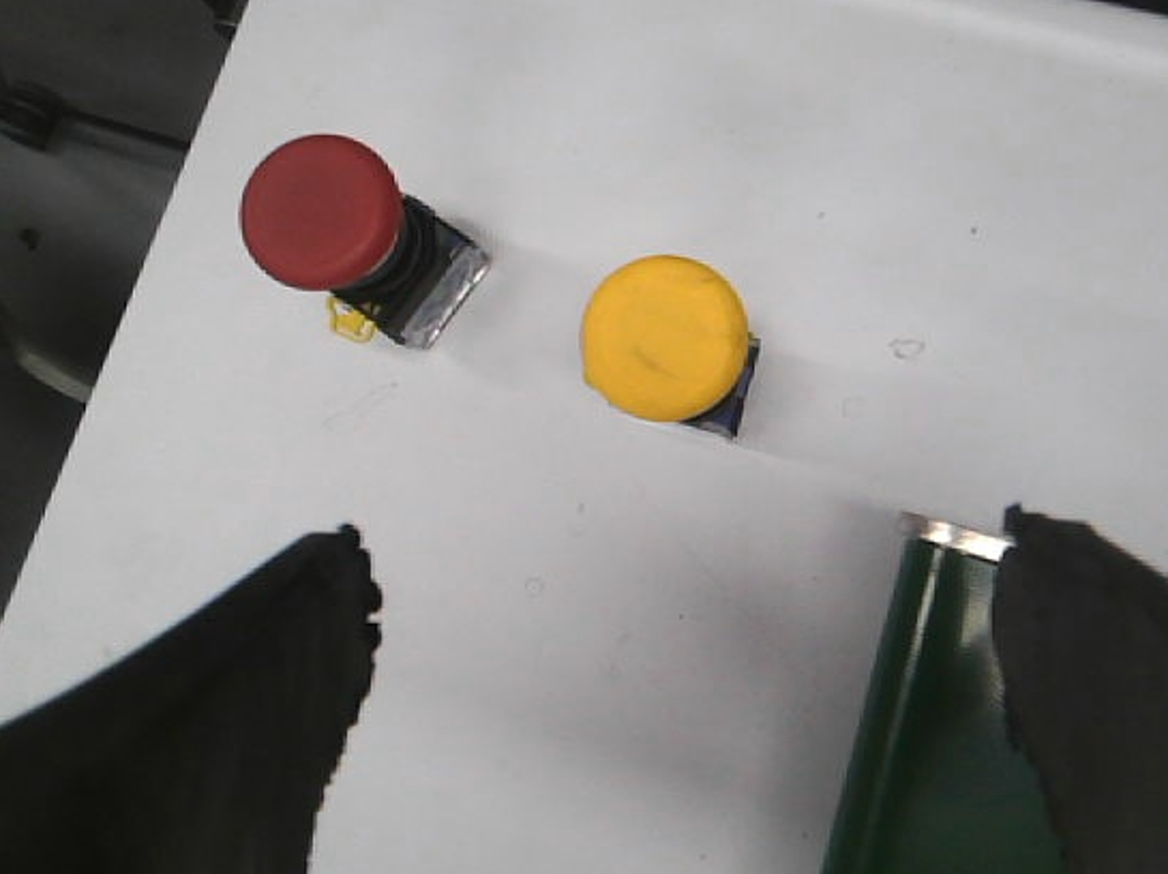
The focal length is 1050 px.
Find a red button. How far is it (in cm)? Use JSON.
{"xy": [320, 202], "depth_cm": 24.6}
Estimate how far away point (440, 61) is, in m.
0.330
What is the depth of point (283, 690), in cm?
9.1
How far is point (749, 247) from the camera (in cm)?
31.0
